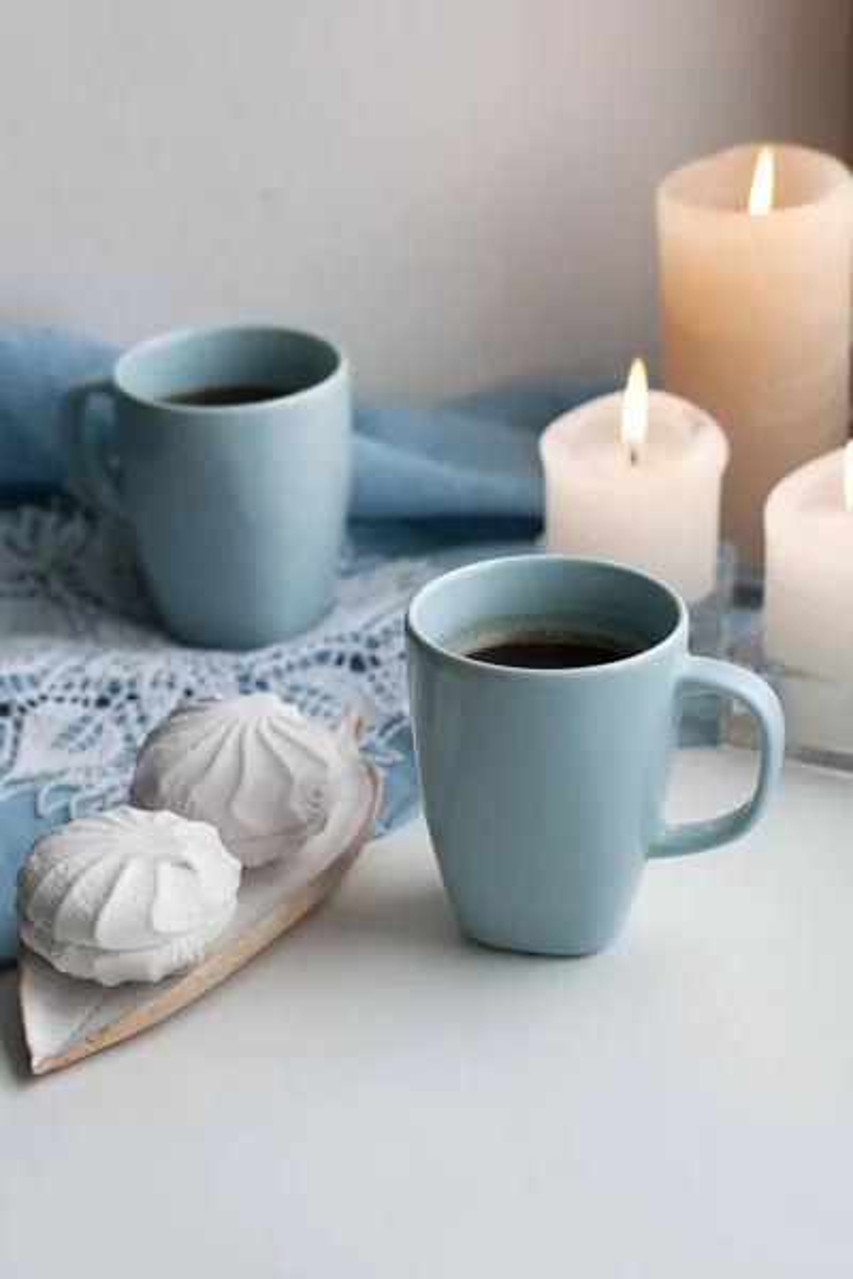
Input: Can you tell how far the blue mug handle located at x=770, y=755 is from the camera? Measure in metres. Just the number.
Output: 0.867
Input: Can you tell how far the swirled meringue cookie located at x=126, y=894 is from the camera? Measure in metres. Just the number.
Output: 0.848
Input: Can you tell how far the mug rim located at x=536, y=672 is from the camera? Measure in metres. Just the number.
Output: 0.831
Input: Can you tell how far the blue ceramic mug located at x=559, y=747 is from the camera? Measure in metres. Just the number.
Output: 0.841
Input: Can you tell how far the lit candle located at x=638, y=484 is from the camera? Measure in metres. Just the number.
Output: 1.008
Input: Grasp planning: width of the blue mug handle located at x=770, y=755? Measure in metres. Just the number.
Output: 0.036
